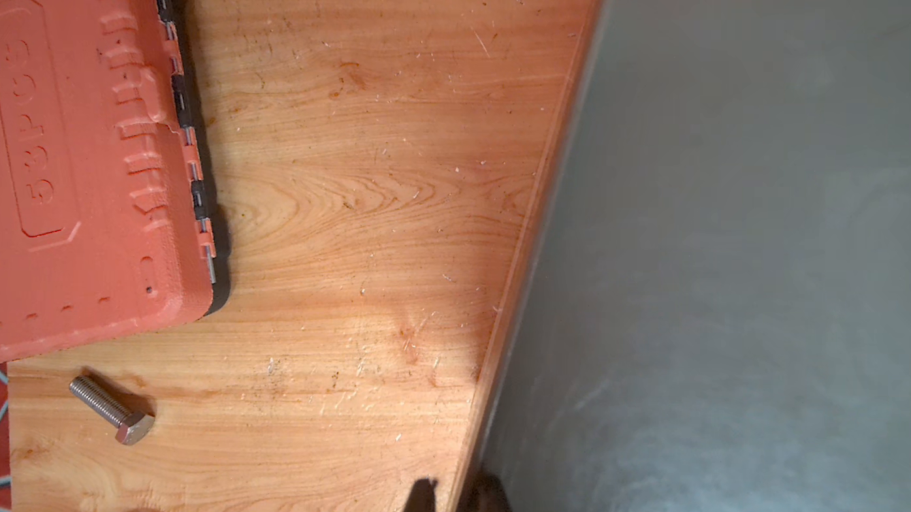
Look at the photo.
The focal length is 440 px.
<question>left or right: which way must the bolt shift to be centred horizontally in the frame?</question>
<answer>right</answer>
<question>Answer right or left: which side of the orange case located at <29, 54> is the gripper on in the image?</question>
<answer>right</answer>
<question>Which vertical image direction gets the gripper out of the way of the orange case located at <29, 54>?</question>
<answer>down</answer>
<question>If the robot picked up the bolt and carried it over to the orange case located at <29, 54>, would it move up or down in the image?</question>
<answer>up</answer>
